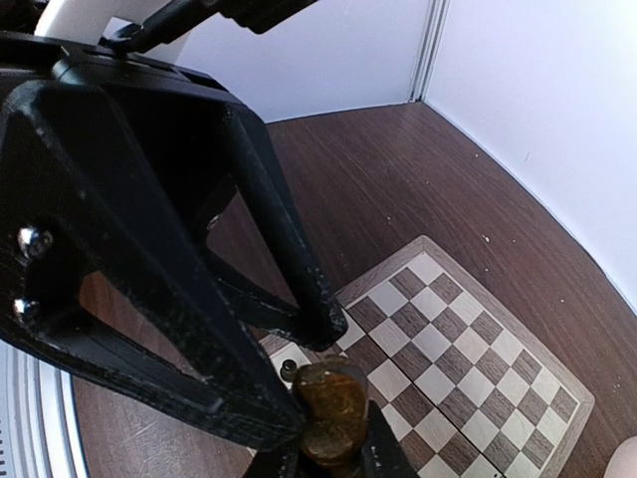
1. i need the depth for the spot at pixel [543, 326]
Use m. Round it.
0.34 meters.
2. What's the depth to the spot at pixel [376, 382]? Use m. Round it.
0.27 meters.
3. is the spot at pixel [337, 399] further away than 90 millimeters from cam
Nope.
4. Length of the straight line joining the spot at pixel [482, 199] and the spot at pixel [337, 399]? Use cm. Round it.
49 centimeters.
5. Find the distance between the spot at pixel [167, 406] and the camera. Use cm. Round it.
6 centimeters.
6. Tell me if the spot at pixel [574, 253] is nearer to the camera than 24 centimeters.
Nope.
